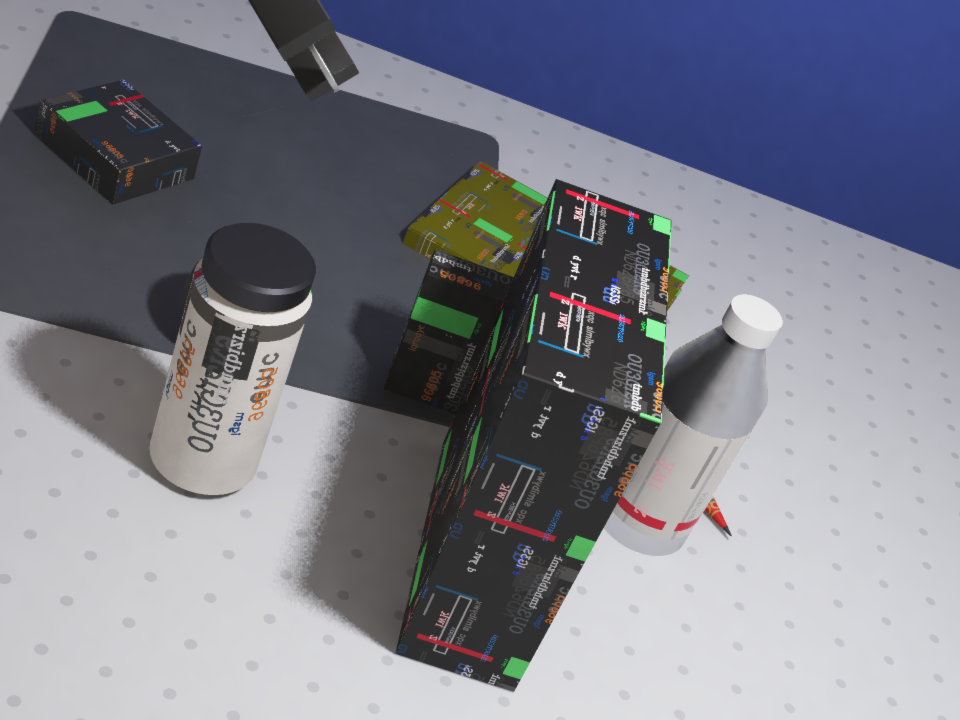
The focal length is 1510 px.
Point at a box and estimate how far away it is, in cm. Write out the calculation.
Position in the image: (117, 140)
Edges: (63, 94), (169, 186)
Span in the image = √((169 - 63)² + (186 - 94)²) = 140 px
Physical span ≈ 9.2 cm
Distance = focal length · physical span / span in the image = 1510 · 9.2 / 140 = 99.2 cm
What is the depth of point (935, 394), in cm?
113.4
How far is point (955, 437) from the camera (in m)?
1.099
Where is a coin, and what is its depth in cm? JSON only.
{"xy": [323, 68], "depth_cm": 51.1}
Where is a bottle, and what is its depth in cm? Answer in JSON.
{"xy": [698, 428], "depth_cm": 83.8}
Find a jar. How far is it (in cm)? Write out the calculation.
Position in the image: (232, 357)
Edges: (176, 342), (287, 375)
Span in the image = √((287 - 176)² + (375 - 342)²) = 116 px
Physical span ≈ 5.9 cm
Distance = focal length · physical span / span in the image = 1510 · 5.9 / 116 = 76.8 cm
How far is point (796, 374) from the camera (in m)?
1.094
